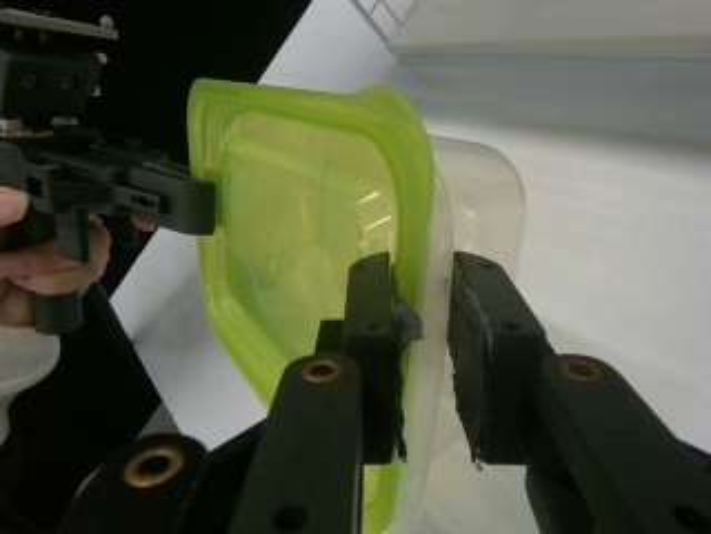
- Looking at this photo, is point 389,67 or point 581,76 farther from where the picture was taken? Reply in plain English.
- I'd go with point 389,67.
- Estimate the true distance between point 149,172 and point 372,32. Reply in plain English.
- I'd say 0.243 m.
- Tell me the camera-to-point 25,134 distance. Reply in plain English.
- About 0.232 m.
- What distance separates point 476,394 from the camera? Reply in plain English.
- Estimated at 0.077 m.
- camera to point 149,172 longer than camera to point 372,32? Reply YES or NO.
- NO
